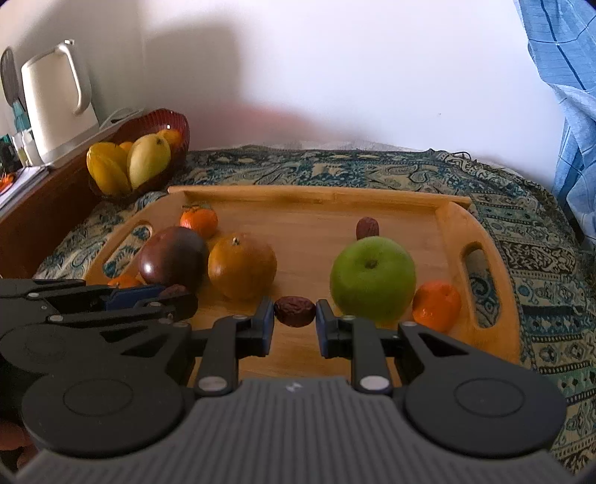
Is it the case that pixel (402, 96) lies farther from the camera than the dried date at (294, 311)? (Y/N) Y.
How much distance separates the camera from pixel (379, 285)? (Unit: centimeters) Around 15.8 centimeters.
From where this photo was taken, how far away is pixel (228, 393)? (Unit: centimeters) Around 5.4 centimeters.
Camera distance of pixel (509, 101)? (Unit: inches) Around 14.8 inches.
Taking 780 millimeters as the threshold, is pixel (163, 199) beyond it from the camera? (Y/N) N.
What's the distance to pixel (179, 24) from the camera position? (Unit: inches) Around 17.6 inches.
